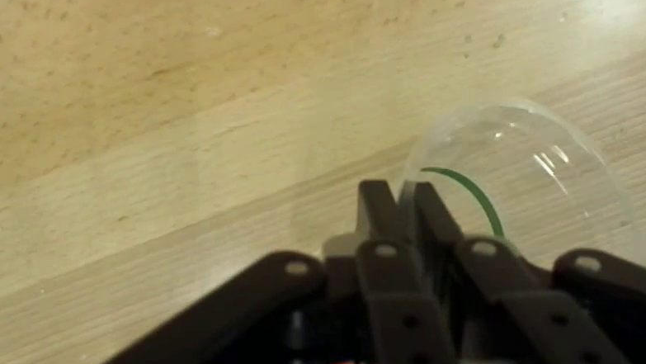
The photo places the tilted cup located at (543, 181) at a depth of 278 mm.
Looking through the camera, point (21, 53) is about 235 mm away.
Measured point to point, point (558, 177) and point (187, 234) are 169 mm apart.
Looking through the camera, point (187, 234) is about 269 mm away.
The camera's distance to point (255, 226) comes out to 272 mm.
Relative to the camera, point (558, 177) sits at a depth of 278 mm.
From where the picture was taken, point (506, 170) is about 274 mm away.
